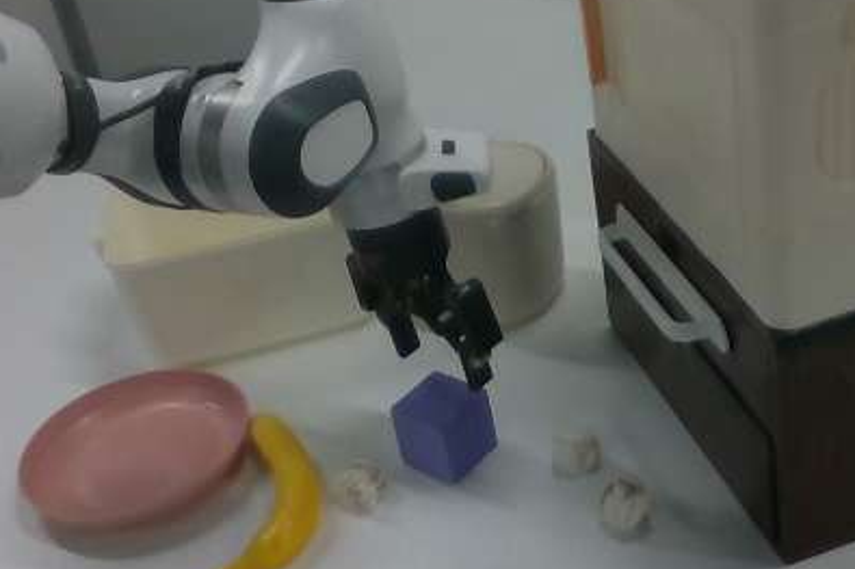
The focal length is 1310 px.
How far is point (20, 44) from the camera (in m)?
0.674
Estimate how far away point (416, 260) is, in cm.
99.5
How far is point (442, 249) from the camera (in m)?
1.011
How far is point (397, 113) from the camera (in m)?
0.941
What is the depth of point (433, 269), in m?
1.006
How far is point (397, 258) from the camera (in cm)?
99.0
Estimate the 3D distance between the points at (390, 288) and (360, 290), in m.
0.061
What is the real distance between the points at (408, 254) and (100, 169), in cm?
23.1
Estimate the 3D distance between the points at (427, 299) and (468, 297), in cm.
4.2
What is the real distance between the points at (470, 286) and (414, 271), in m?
0.044
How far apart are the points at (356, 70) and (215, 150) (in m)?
0.114
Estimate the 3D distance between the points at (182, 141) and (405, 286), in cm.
23.5
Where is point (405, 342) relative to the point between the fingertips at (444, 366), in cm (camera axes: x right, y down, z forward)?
-3.5, -1.9, 2.1
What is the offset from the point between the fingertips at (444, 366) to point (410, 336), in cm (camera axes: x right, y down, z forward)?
-3.1, -2.4, 2.3
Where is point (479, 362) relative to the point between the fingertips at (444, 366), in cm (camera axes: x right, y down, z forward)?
3.1, -0.7, -5.5
